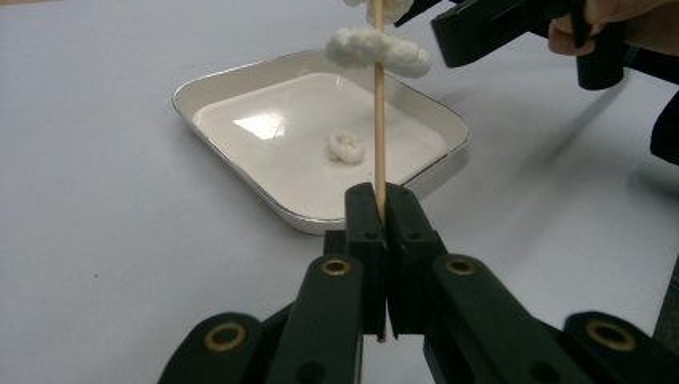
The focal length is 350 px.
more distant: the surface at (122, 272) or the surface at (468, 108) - the surface at (468, 108)
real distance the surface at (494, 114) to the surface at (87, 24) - 36 cm
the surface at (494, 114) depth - 29 cm
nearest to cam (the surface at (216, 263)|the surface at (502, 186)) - the surface at (216, 263)
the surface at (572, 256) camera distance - 18 cm
